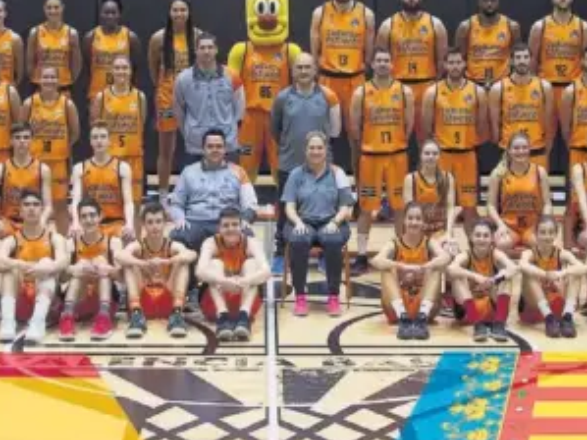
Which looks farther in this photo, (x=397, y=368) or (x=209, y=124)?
(x=209, y=124)

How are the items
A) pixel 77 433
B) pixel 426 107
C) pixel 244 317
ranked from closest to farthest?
1. pixel 77 433
2. pixel 244 317
3. pixel 426 107

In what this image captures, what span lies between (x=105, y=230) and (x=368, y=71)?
17.4 feet

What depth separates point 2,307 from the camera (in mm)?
11341

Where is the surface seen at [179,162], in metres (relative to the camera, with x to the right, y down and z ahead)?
(-1.08, -0.55, 17.12)

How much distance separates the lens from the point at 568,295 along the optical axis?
1145 cm

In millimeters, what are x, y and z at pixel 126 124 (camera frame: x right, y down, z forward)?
(-1212, -692, 13059)

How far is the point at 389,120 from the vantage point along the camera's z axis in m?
13.0

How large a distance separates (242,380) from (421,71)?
15.1ft

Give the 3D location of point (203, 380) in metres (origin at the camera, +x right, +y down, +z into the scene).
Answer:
(-0.52, 0.91, 10.30)

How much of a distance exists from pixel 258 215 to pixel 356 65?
6.83 ft

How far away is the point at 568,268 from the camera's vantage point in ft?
37.6

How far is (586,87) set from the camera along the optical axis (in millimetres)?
13441

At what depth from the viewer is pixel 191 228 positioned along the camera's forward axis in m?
11.9

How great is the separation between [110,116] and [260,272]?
2266 millimetres

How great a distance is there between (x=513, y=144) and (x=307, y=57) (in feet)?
5.29

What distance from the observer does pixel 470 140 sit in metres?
13.2

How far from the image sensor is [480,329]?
11.3 metres

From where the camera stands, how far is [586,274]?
1153cm

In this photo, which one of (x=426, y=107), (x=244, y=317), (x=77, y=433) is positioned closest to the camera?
(x=77, y=433)

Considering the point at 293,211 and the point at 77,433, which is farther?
the point at 293,211

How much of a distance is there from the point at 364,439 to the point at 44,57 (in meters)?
5.96
